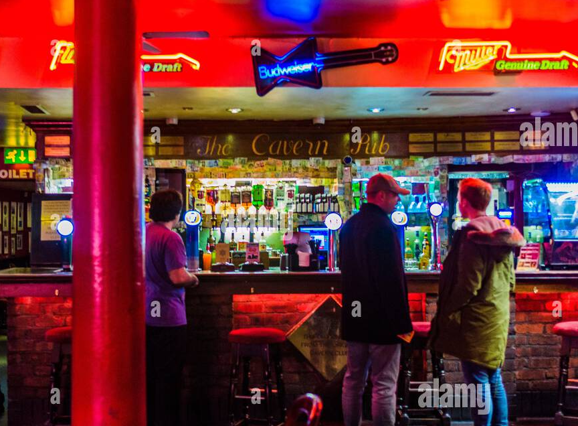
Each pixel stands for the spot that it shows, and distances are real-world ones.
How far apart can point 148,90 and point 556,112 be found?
4816 millimetres

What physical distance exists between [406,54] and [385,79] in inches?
11.6

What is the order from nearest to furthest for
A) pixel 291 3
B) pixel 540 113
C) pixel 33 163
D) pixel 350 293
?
pixel 350 293 < pixel 291 3 < pixel 540 113 < pixel 33 163

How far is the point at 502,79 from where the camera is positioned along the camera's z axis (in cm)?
656

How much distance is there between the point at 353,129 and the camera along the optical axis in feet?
28.0

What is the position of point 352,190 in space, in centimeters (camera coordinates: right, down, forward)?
(80, -28, 882)

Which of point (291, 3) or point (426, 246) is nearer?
point (291, 3)

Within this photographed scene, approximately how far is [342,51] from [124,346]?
13.6 ft

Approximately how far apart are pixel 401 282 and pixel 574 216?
2.38 m

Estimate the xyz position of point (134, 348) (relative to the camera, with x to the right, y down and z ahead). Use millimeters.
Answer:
(-699, 614, 3053)

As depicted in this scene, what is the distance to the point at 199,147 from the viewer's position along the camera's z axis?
8.39 metres

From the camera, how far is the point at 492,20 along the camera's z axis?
20.5 ft

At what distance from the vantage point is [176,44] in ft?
20.6

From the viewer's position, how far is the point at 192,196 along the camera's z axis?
28.9 ft

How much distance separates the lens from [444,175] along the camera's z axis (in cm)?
888

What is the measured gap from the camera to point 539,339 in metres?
6.08

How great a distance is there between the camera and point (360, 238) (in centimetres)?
471

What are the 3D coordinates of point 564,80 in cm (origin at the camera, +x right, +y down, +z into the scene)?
(255, -122, 657)

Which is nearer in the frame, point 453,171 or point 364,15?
point 364,15

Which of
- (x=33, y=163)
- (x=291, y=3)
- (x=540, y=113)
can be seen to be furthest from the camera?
(x=33, y=163)

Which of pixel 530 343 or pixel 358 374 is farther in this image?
pixel 530 343

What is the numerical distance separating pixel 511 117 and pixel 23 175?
6818 mm

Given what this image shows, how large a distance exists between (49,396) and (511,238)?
12.7ft
